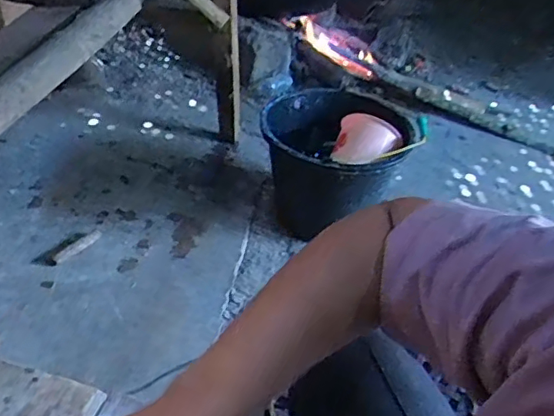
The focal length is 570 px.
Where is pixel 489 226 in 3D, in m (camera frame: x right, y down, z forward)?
(0.131, 0.012, 0.351)

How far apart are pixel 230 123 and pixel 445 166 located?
1.981ft

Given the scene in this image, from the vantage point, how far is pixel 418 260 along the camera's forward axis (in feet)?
1.21

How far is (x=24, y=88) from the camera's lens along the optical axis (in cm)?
97.5

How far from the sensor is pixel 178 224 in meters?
1.28

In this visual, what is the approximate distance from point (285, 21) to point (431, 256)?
5.477 feet

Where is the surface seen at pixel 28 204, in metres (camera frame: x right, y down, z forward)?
(-0.564, -0.008, 1.291)

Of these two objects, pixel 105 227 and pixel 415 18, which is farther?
pixel 415 18

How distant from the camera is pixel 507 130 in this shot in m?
1.80

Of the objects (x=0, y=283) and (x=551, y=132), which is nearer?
(x=0, y=283)

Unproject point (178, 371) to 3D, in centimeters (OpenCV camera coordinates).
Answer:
(-17.2, 28.7, 100.1)

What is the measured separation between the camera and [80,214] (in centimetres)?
127.8

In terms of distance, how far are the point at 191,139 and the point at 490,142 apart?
2.894 feet

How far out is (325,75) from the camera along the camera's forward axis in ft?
6.00

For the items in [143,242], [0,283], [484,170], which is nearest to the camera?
[0,283]

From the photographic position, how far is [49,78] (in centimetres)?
101.6

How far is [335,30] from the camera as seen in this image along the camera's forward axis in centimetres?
195.5

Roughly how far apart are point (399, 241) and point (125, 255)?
0.90 meters

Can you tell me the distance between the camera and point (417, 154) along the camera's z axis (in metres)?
1.58

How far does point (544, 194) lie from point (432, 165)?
1.005ft

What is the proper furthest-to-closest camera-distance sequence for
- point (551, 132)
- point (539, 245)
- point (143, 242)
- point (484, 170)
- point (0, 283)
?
1. point (551, 132)
2. point (484, 170)
3. point (143, 242)
4. point (0, 283)
5. point (539, 245)

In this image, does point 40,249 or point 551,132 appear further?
point 551,132

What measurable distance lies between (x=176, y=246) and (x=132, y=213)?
0.505 ft
